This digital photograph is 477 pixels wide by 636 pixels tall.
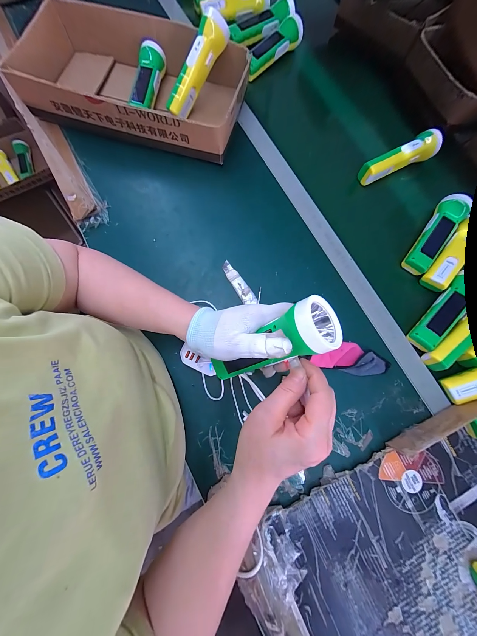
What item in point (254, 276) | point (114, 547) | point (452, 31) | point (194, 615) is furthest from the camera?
point (452, 31)

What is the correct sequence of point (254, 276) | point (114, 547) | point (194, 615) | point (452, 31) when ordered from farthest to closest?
point (452, 31)
point (254, 276)
point (194, 615)
point (114, 547)

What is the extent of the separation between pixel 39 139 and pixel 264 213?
0.45 meters

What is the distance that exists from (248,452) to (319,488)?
23.4cm

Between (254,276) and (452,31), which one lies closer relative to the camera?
(254,276)

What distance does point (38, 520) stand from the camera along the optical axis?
153 millimetres

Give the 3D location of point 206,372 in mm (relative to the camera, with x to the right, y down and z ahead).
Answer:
(-51, 88, 363)

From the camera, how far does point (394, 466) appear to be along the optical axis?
35.5cm

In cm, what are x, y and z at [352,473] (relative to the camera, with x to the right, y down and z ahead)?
(17.8, 24.4, 35.4)

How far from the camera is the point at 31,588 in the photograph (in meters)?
0.14

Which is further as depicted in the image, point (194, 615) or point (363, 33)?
point (363, 33)

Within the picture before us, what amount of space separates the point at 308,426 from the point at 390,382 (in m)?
0.29

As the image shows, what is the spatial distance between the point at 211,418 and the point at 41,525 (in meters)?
0.24

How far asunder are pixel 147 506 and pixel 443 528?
438 mm

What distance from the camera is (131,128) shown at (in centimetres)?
43.2

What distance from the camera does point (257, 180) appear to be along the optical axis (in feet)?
1.53

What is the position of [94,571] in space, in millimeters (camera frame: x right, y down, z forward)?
(-106, 186, 166)

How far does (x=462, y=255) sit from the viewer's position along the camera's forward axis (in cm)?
42.5

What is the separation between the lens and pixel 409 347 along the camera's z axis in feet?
1.33

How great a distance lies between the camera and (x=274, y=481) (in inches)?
7.78

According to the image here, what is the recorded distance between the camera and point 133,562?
0.19 m

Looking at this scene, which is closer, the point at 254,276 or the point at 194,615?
the point at 194,615

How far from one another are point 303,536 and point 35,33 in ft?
3.63
